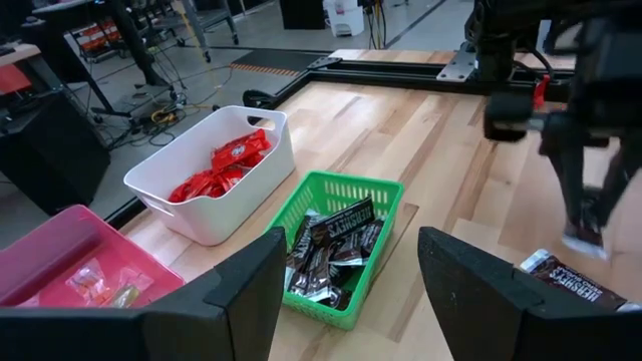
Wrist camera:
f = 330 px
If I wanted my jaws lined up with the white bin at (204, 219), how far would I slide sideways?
Roughly 145 mm left.
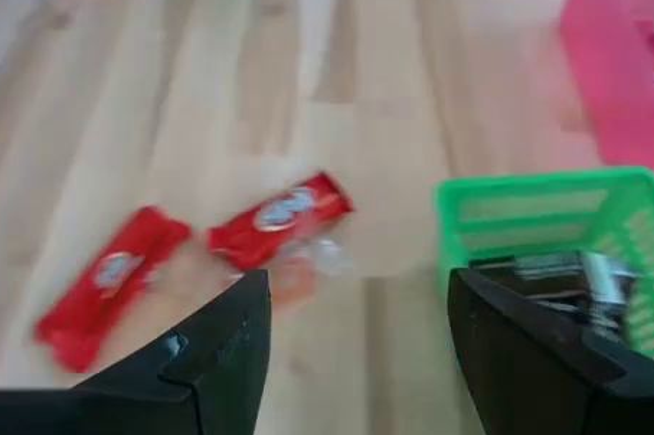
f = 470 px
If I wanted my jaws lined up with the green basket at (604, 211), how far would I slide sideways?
Roughly 133 mm right.
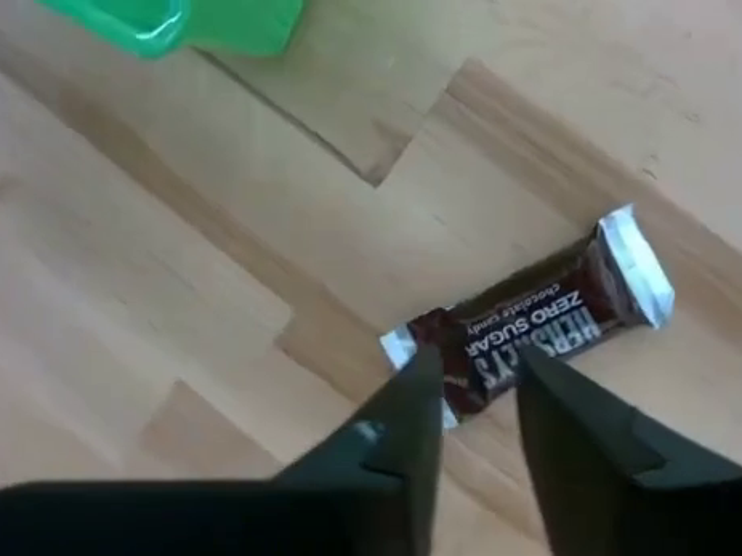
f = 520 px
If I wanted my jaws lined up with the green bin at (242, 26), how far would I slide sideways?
Roughly 55 mm left.
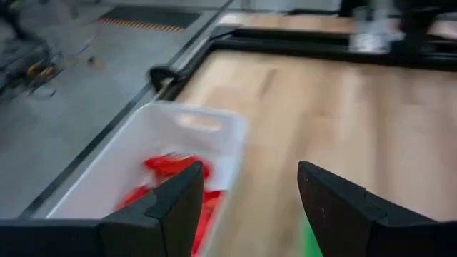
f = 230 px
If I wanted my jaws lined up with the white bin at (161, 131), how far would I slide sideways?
Roughly 104 mm left.
